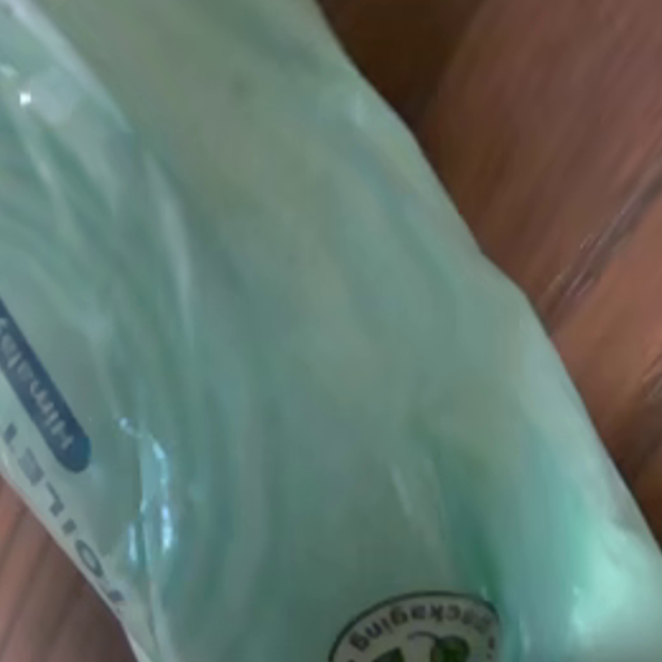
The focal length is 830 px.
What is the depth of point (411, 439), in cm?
7.5
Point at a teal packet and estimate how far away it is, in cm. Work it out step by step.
Pixel: (90, 164)
Edge pixels: (79, 564), (485, 260)
Apparent span = √((485 - 79)² + (564 - 260)²) = 507 px
Actual span ≈ 5.1 cm
Distance from the camera = focal length · actual span / apparent span = 830 · 5.1 / 507 = 8.3 cm
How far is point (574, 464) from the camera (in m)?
0.077
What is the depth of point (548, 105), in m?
0.080
